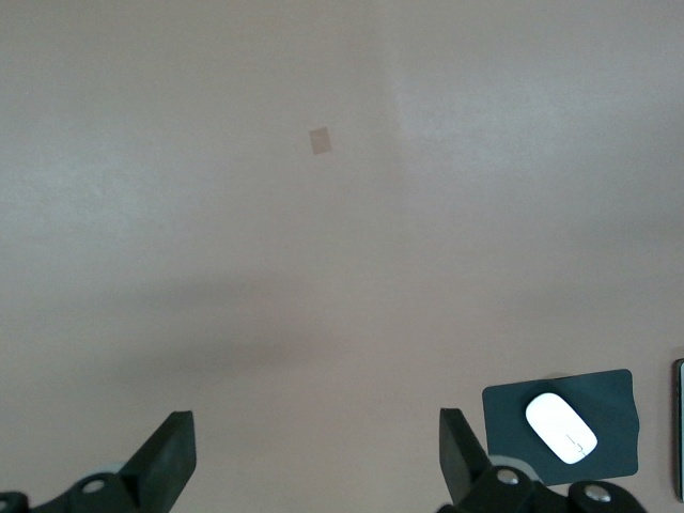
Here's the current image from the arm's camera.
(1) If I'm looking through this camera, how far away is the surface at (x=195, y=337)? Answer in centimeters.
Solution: 55.9 centimeters.
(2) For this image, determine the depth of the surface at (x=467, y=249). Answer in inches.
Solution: 21.2 inches.
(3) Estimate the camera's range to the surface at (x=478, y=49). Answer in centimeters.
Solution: 50.3 centimeters.
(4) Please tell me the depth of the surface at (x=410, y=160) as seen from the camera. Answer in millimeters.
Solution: 523 millimeters.
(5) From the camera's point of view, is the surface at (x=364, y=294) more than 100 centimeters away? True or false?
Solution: False.
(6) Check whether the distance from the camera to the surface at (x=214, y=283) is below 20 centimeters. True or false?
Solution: False.
